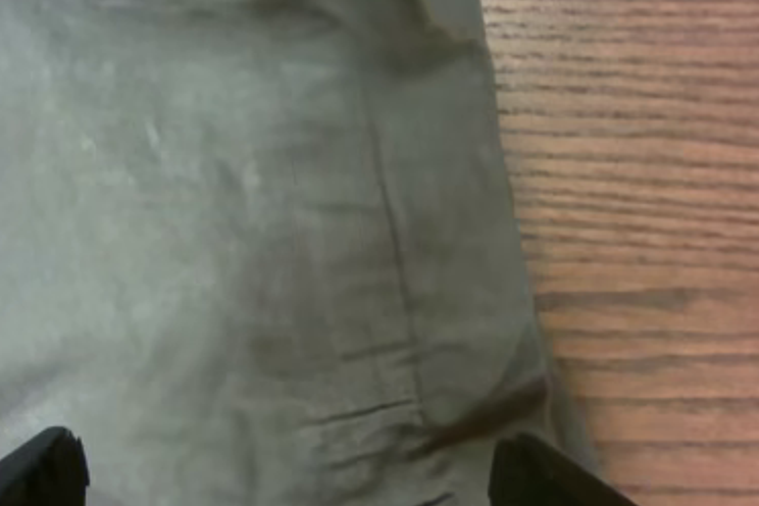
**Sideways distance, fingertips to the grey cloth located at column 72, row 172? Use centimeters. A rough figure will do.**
left 6 centimeters

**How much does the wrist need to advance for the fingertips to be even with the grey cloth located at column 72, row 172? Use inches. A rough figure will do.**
4 inches

